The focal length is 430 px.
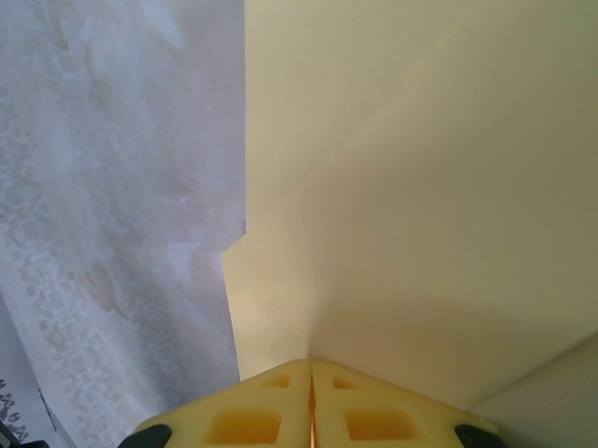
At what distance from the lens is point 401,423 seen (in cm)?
7.0

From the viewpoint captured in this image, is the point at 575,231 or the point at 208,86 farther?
the point at 208,86

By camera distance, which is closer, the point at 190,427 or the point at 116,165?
the point at 190,427

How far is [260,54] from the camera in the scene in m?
0.07

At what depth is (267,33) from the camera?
0.07m

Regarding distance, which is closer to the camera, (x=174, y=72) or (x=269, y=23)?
(x=269, y=23)

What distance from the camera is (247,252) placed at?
0.10 metres

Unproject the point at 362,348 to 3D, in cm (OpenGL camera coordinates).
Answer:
(1.2, -2.3, -7.8)

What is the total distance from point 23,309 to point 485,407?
49.6 cm

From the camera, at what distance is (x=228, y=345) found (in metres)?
0.12

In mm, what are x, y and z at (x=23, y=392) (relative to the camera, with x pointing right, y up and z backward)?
(-384, -235, -601)

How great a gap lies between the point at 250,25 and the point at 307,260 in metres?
0.04

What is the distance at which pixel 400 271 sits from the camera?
6.5 centimetres

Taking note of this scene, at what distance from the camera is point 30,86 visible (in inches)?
6.93

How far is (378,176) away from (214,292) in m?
0.07

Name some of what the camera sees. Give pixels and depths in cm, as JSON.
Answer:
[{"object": "paper", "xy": [433, 172], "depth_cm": 5.5}]

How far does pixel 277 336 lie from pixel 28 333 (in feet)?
1.60

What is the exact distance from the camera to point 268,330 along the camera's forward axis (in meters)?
0.10
